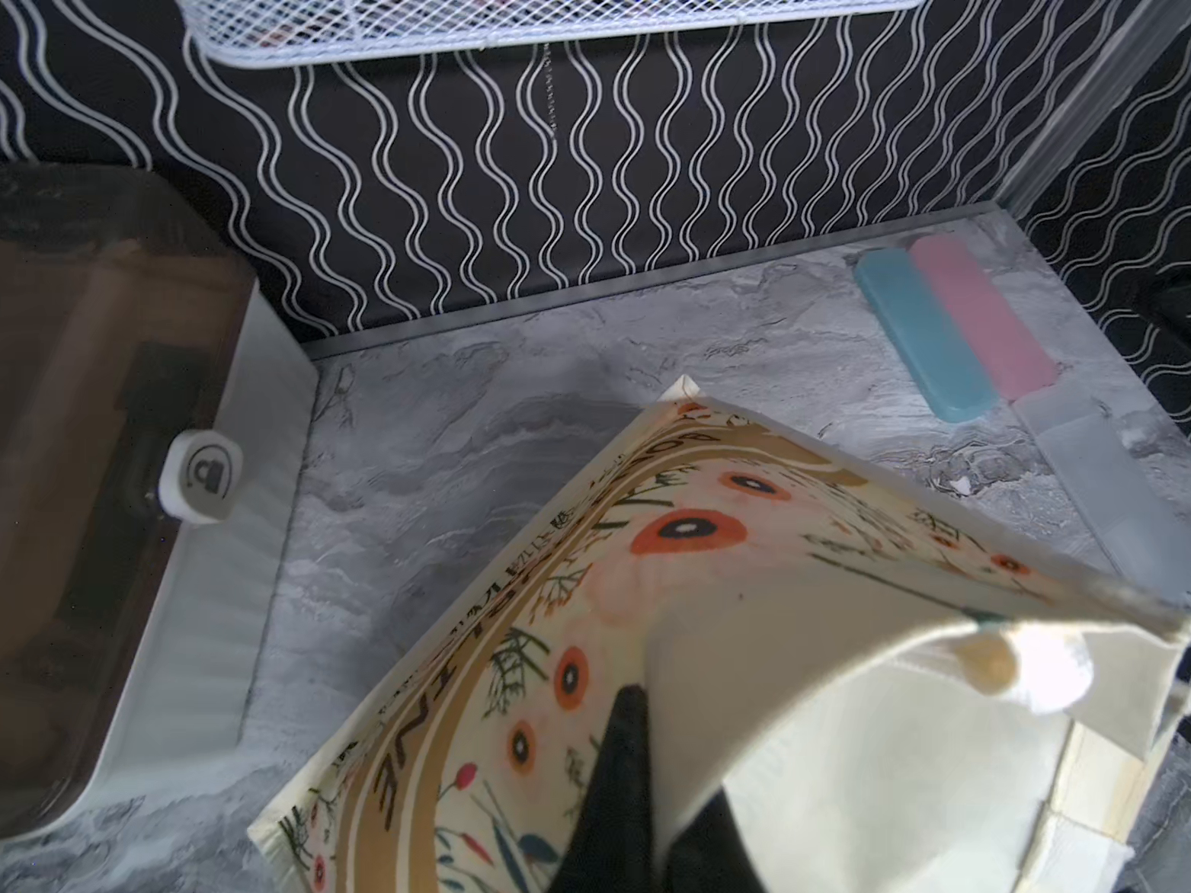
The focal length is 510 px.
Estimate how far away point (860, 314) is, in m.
0.598
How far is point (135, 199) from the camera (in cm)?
28.9
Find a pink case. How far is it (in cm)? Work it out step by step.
Pixel: (1021, 369)
Edges: (921, 238), (1035, 390)
Size in the image = √((1035 − 921)² + (390 − 238)²) = 190 px
True size ≈ 21.4 cm
Depth = focal length × true size ÷ size in the image = 510 × 21.4 ÷ 190 = 57.4 cm
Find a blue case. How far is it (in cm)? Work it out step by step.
Pixel: (935, 350)
Edges: (875, 251), (974, 417)
Size in the image = √((974 − 875)² + (417 − 251)²) = 193 px
True size ≈ 22.1 cm
Depth = focal length × true size ÷ size in the image = 510 × 22.1 ÷ 193 = 58.4 cm
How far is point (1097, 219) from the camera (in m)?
0.648
